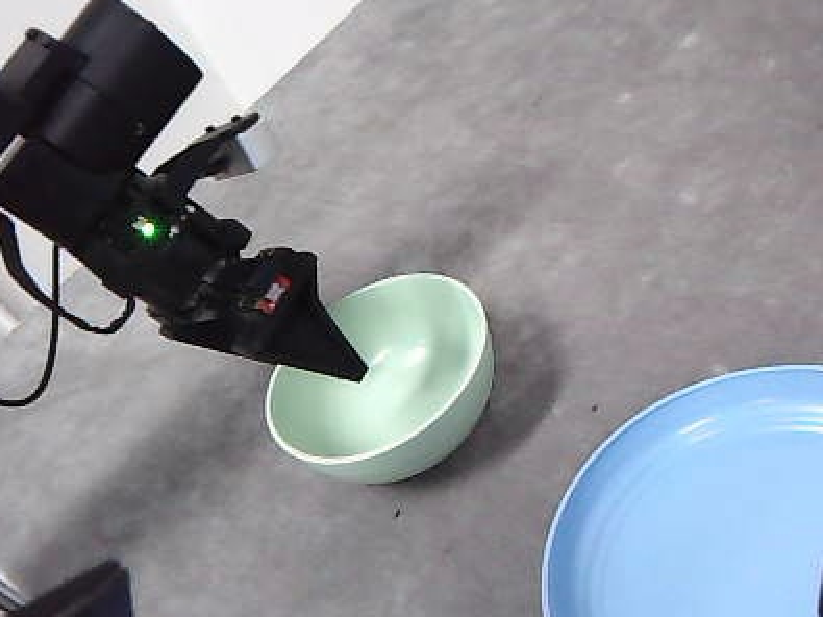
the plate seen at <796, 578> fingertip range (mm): 310
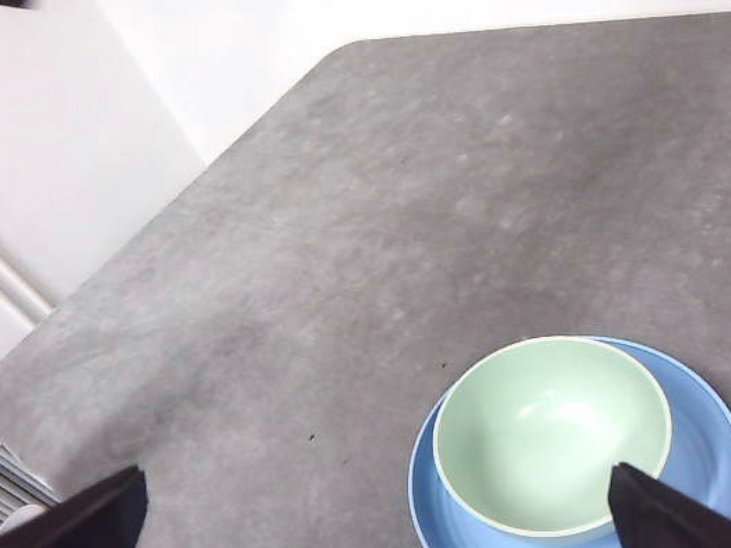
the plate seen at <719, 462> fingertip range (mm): 314
